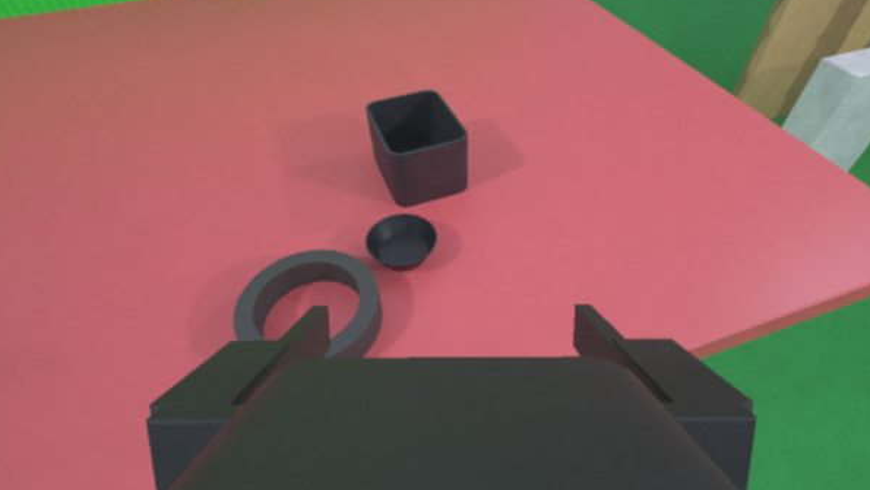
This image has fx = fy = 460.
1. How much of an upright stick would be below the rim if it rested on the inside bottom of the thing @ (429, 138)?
5.6 cm.
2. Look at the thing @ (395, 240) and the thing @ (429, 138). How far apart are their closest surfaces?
3.0 cm.
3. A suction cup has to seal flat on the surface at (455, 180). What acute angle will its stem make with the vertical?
90 deg.
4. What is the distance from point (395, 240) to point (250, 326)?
13.5 cm.
